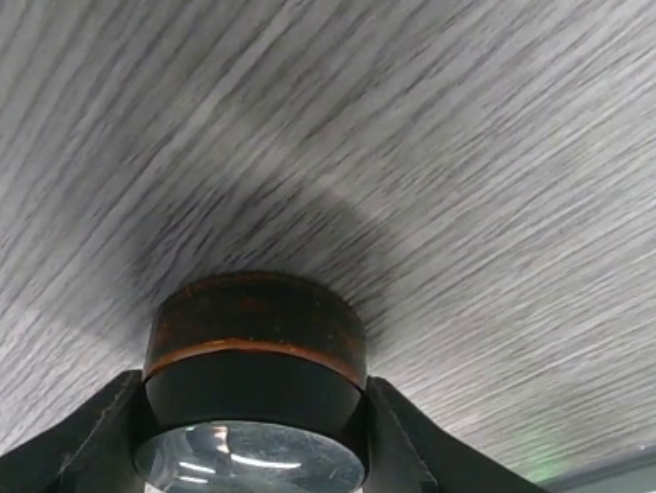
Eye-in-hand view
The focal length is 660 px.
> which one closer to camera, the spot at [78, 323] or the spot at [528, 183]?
the spot at [528, 183]
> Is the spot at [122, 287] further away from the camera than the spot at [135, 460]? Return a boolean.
true
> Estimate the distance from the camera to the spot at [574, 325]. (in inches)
~5.5 inches
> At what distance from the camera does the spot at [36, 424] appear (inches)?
~7.0 inches
